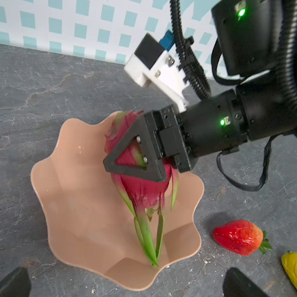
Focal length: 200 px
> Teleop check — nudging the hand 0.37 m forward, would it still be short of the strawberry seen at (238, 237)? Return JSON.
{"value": false}
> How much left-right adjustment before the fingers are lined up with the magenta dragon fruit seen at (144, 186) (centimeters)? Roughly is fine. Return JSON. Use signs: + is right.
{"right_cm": 3}
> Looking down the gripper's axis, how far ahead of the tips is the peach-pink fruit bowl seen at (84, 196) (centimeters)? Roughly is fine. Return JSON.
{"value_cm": 20}
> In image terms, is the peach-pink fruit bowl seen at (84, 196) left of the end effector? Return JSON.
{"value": true}
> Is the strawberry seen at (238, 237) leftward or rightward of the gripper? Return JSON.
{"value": "right"}
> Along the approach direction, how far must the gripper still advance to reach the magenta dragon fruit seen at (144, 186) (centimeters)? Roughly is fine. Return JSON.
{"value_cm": 15}
